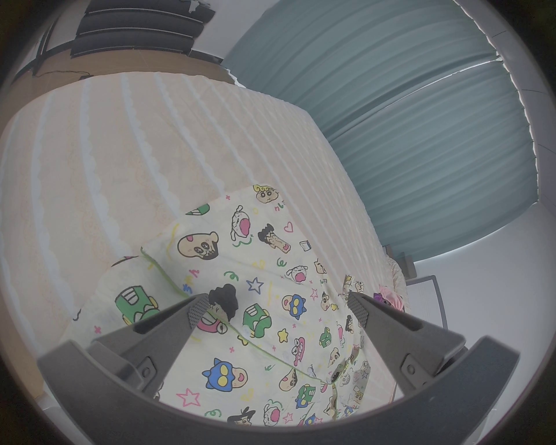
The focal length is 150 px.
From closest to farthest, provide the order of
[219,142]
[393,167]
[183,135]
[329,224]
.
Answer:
[183,135], [219,142], [329,224], [393,167]

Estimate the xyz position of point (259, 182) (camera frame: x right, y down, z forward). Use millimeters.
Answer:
(-34, -79, 293)

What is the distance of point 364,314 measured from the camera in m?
0.07

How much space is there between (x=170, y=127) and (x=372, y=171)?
1.55 m

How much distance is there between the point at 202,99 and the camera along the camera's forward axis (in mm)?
257

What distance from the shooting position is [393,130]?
3.174 ft

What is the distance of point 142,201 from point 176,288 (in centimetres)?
10.5

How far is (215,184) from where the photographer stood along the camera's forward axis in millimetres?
216

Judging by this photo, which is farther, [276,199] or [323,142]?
[323,142]

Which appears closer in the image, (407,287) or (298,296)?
(298,296)

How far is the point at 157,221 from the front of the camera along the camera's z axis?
0.14m

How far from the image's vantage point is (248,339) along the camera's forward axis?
0.16 m

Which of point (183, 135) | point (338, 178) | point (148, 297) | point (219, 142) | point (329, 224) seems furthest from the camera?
point (338, 178)

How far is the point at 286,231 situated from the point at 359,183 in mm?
1401

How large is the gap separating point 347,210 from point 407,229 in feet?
4.21

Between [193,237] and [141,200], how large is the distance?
0.08 meters

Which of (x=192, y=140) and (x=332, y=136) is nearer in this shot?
(x=192, y=140)

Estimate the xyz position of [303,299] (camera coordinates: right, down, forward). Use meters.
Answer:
(0.048, 0.142, 0.255)

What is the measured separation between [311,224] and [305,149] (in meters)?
0.35

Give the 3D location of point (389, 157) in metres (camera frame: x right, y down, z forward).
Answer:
(1.019, -0.588, 1.105)

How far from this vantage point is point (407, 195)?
1.17 metres

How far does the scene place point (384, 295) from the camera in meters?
0.68

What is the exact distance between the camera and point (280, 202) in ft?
0.96
